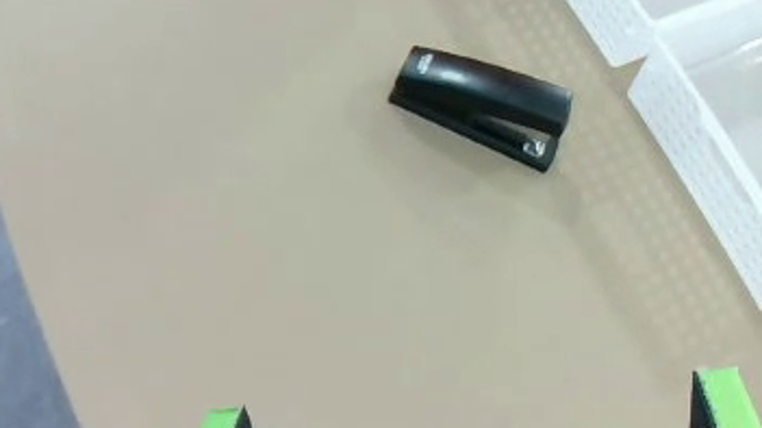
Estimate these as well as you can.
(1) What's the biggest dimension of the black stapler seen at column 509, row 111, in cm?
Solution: about 11.0 cm
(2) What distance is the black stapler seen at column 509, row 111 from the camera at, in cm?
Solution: about 49.6 cm
